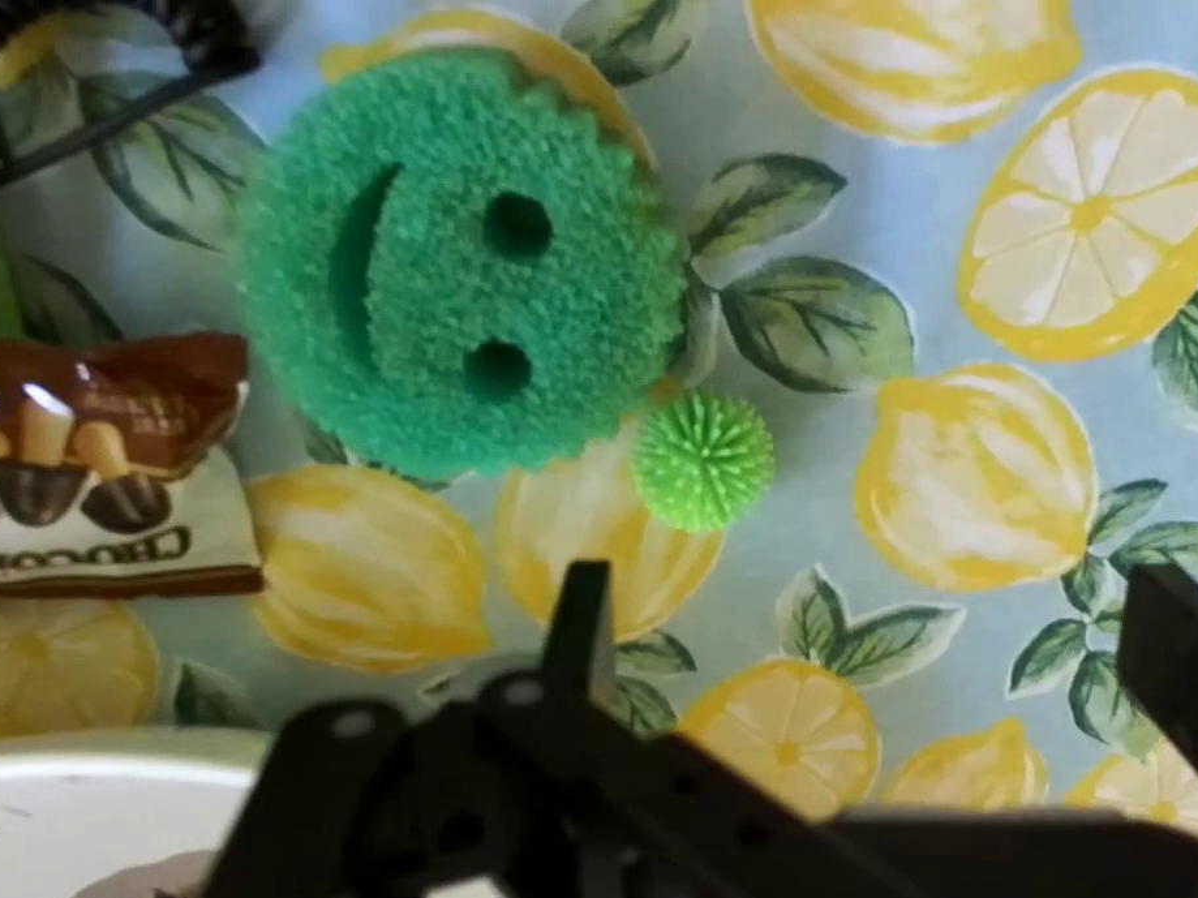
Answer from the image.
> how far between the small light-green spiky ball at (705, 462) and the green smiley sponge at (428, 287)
8.0 cm.
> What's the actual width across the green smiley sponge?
9.6 cm.
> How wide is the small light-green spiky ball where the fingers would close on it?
3.7 cm.
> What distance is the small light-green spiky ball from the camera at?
24.6 cm.
